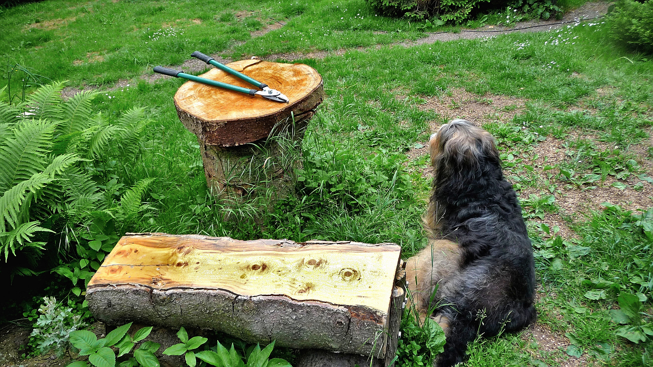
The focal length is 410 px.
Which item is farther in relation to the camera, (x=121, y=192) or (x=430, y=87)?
(x=430, y=87)

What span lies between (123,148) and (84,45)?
688 centimetres

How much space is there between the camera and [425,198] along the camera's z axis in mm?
4453

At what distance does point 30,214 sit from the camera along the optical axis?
3238 mm

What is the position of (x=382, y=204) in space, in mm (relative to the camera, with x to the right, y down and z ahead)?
(528, 196, 3818)

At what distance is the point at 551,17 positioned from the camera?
8484 mm

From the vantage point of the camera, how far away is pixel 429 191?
4465 millimetres

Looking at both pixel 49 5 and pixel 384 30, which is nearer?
pixel 384 30

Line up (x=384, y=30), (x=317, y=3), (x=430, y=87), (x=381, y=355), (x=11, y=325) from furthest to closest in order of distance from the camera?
(x=317, y=3), (x=384, y=30), (x=430, y=87), (x=11, y=325), (x=381, y=355)

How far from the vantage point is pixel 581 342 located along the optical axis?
9.68ft

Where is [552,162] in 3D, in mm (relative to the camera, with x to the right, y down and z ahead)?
(2675, -252, 4824)

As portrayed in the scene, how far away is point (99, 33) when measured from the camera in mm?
10273

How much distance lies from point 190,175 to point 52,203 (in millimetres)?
1416

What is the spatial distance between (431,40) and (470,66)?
1.69 metres

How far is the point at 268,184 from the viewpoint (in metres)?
3.59

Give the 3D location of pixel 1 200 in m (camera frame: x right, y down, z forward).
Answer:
(-2.25, 0.12, 2.81)

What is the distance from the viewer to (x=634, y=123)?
16.3ft

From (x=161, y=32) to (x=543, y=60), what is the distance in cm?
839

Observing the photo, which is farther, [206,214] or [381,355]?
[206,214]

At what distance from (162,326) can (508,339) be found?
96.2 inches

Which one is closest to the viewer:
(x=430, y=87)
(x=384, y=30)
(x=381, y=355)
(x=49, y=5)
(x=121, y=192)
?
(x=381, y=355)

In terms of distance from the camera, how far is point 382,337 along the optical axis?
2.31 m

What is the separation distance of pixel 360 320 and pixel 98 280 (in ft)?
5.56
